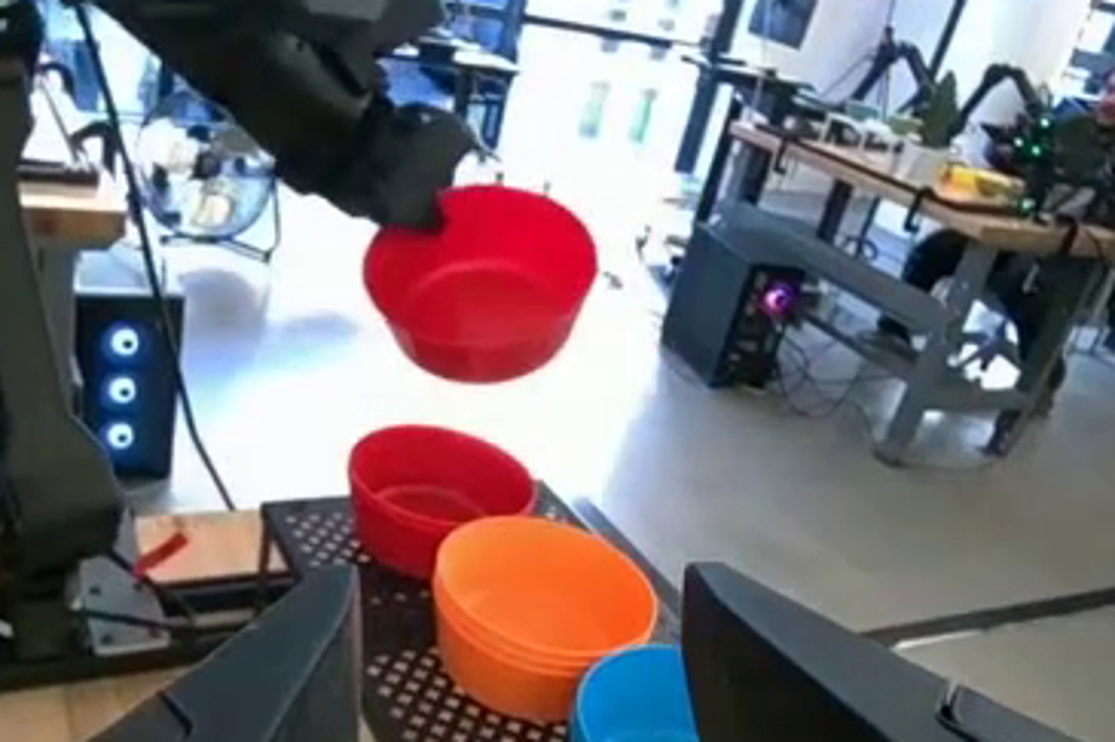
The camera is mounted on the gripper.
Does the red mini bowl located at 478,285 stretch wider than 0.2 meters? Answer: no
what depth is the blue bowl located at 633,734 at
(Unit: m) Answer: About 0.492 meters.
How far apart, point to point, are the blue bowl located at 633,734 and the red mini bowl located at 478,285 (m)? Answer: About 0.232 meters.
